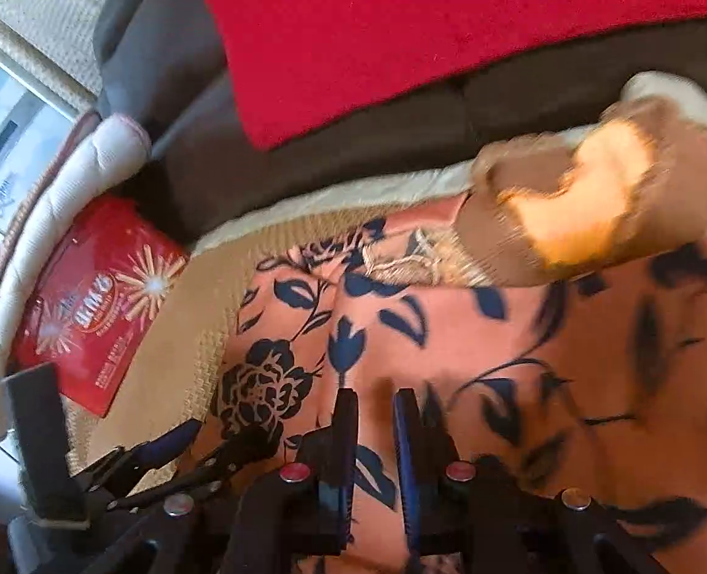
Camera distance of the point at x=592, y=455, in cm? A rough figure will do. Maybe 10cm.
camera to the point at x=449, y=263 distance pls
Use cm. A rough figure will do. Roughly 20cm.
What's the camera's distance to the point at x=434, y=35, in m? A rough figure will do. I'd say 0.21m.
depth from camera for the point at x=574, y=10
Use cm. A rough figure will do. It's 15cm away.
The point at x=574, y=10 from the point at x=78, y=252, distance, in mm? That's roughly 605mm.
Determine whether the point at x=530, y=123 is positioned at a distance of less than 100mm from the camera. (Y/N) N
